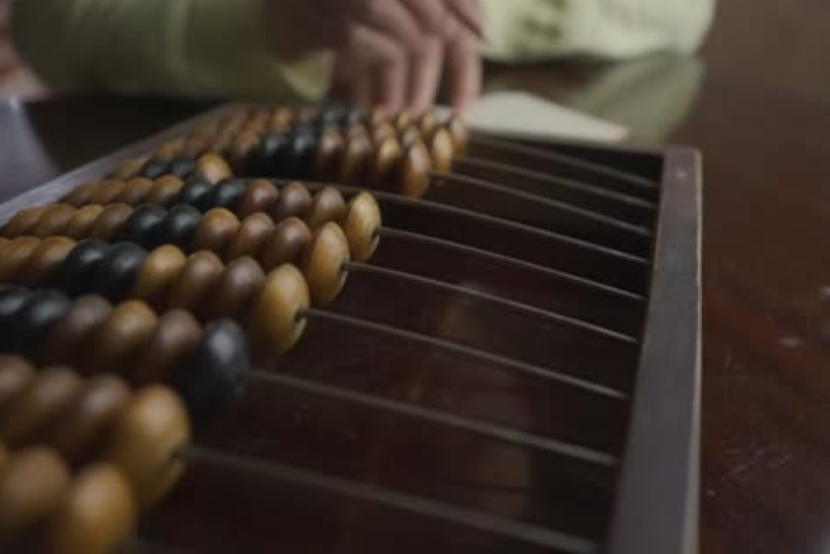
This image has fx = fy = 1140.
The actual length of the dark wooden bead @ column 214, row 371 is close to 2 centimetres.
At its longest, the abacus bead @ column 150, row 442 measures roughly 2 centimetres.
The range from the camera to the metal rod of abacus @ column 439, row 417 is 24 centimetres.
